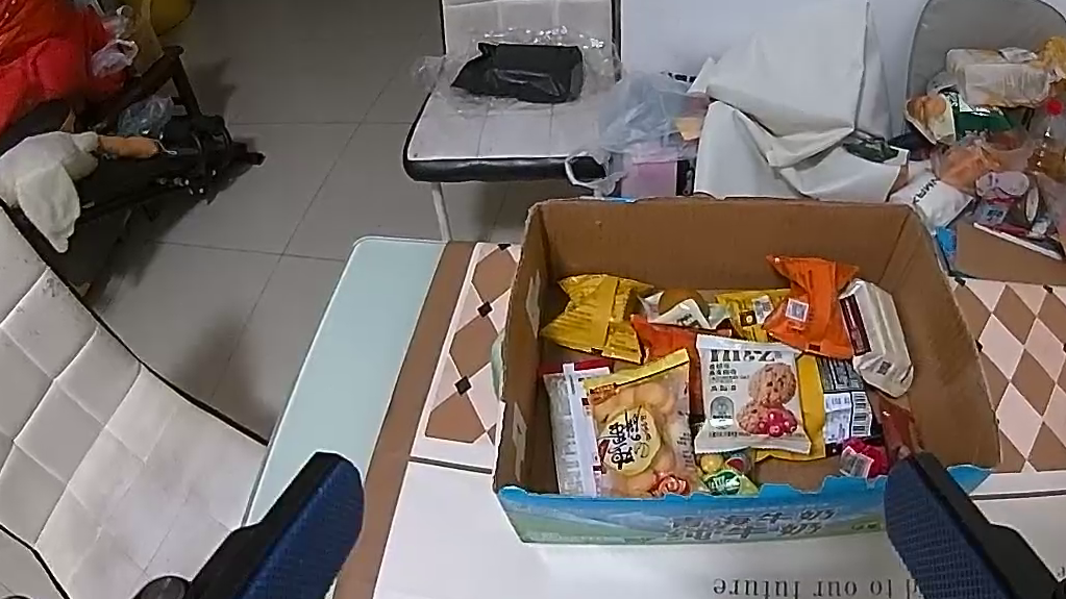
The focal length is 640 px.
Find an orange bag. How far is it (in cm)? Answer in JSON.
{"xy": [810, 321], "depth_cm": 47.7}
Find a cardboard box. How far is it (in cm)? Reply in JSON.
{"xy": [665, 242], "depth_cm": 54.7}
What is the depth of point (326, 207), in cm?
172.3
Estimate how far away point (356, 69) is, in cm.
222.6
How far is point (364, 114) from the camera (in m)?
2.03
